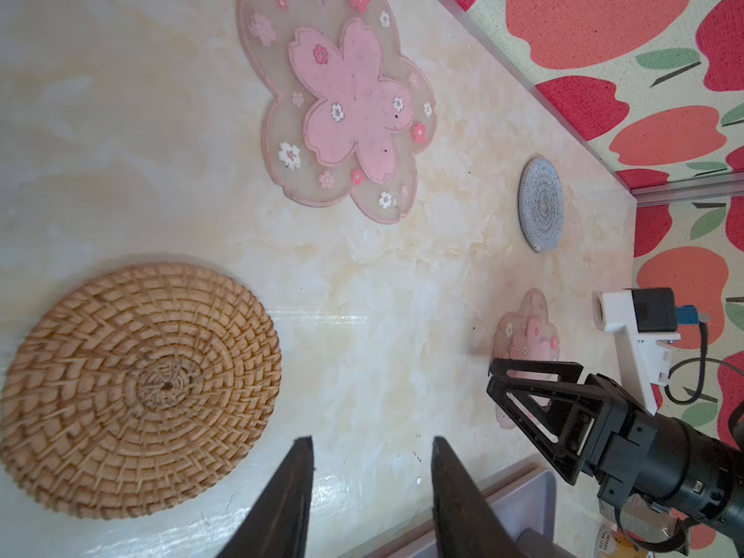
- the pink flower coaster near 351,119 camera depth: 20.9 cm
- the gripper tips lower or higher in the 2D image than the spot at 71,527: Higher
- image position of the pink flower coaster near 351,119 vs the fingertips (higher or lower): Higher
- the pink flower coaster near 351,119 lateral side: Left
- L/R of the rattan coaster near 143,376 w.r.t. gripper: Left
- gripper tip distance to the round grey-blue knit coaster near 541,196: 36.3 cm
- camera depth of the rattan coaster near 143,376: 14.0 cm
